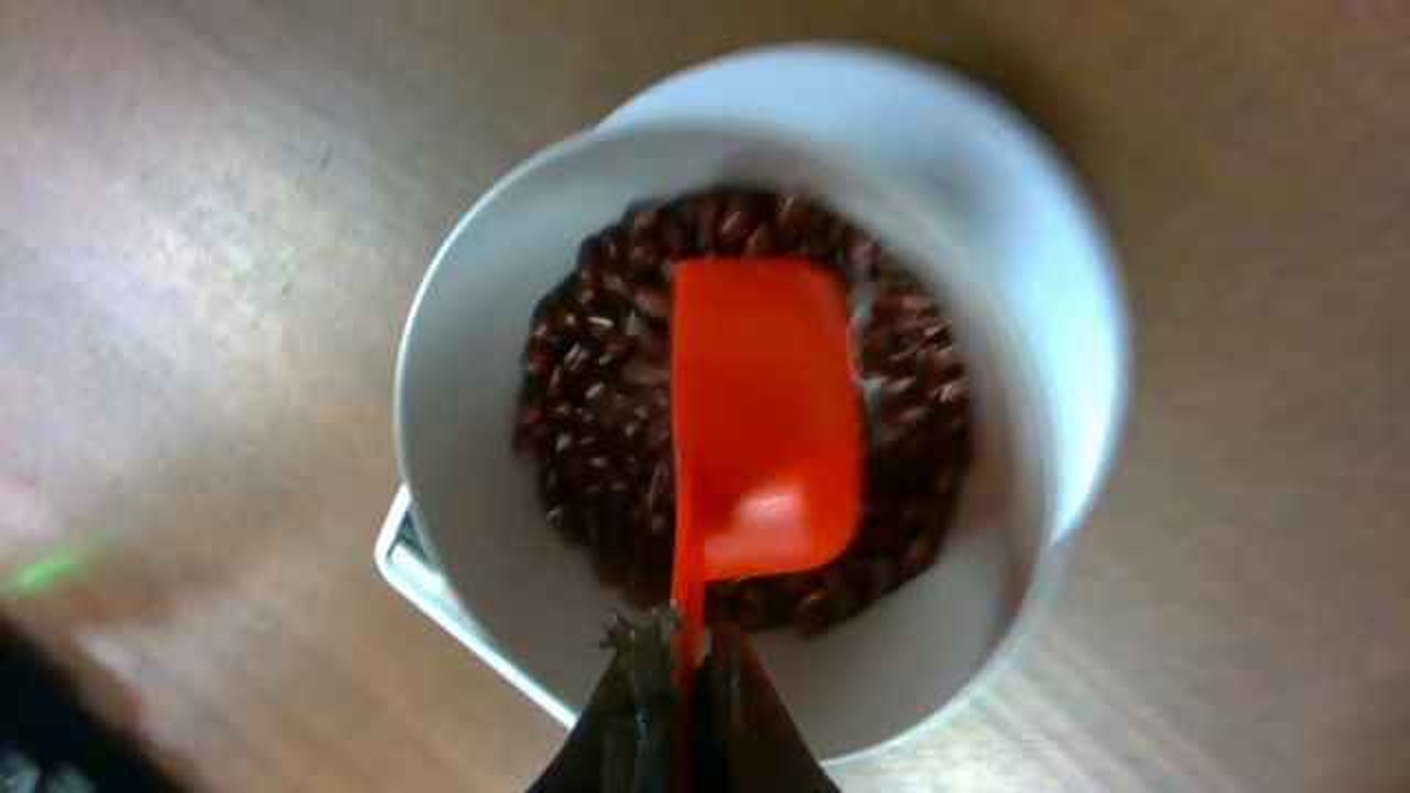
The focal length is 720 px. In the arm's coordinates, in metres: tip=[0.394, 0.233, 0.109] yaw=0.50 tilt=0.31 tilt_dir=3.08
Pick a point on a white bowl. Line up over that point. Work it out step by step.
White bowl: pixel (869, 679)
Going straight down, the gripper lands at: (809, 414)
Offset right in the picture ≈ 0.022 m
Offset up in the picture ≈ -0.031 m
Picture right, in the arm's axes = (cos(yaw), sin(yaw)) = (cos(0.50), sin(0.50)) = (0.878, 0.479)
Picture up, in the arm's axes = (-sin(yaw), cos(yaw)) = (-0.479, 0.878)
Move = offset right × picture right + offset up × picture up = 0.022 × (0.878, 0.479) + (-0.031) × (-0.479, 0.878) = (0.034, -0.017) m
Target = tip + move = (0.394, 0.233) + (0.034, -0.017) = (0.428, 0.216) m
Distance to move = √(0.034² + (-0.017)²) = 0.038 m
Lined up to begin with (within 0.02 m)? 0.038 ≥ 0.02, so no
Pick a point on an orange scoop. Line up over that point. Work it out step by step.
Orange scoop: pixel (765, 404)
Going straight down, the gripper lands at: (809, 414)
Offset right in the picture ≈ 0.003 m
Offset up in the picture ≈ 0.028 m
Picture right, in the arm's axes = (cos(yaw), sin(yaw)) = (cos(0.50), sin(0.50)) = (0.878, 0.479)
Picture up, in the arm's axes = (-sin(yaw), cos(yaw)) = (-0.479, 0.878)
Move = offset right × picture right + offset up × picture up = 0.003 × (0.878, 0.479) + 0.028 × (-0.479, 0.878) = (-0.011, 0.026) m
Target = tip + move = (0.394, 0.233) + (-0.011, 0.026) = (0.383, 0.259) m
Distance to move = √((-0.011)² + 0.026²) = 0.028 m
Lined up to begin with (within 0.02 m)? 0.028 ≥ 0.02, so no
